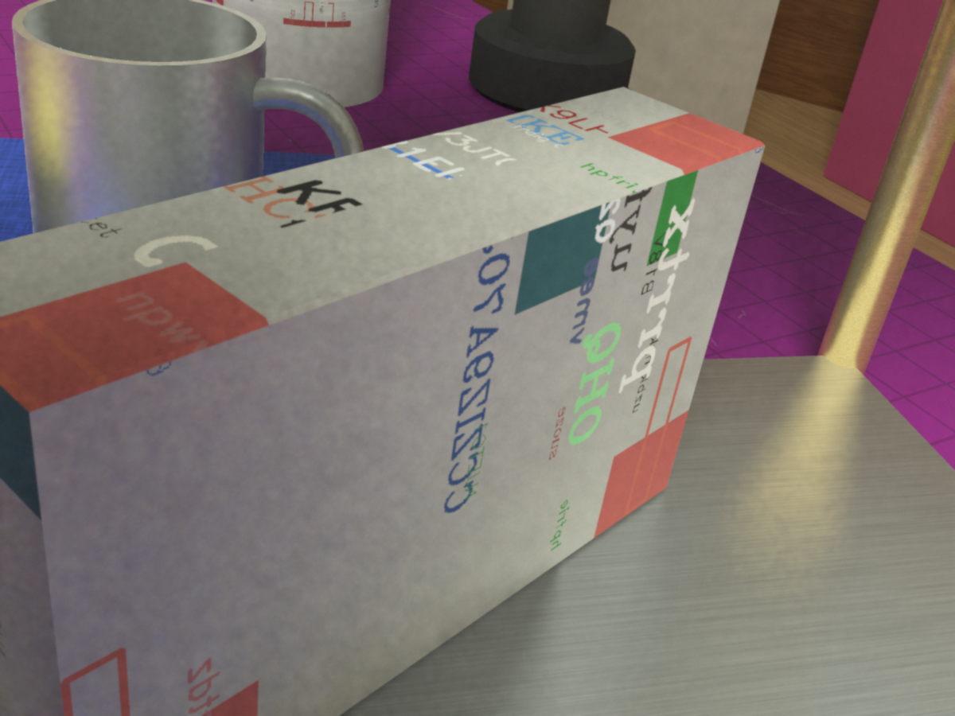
In three-dimensional space, how far apart are the point at <677, 616> and the mug at <148, 110>? In meters, please. Leave out the unit. 0.209
Tell me the distance from the viewpoint to the point at <251, 545>. In meters, please. Leave out the unit. 0.160
I need to know which is nearer the camera, the mug at <148, 110> or the point at <368, 506>. point at <368, 506>
In terms of distance to the camera, which is greater: the point at <677, 616> or the point at <867, 184>? point at <867, 184>
What's nearer the camera in this picture, the point at <676, 690> or the point at <131, 387>? point at <131, 387>
How far does the point at <232, 5> lie from the point of view of this shot? In meters, please. Leave out the unit. 0.510
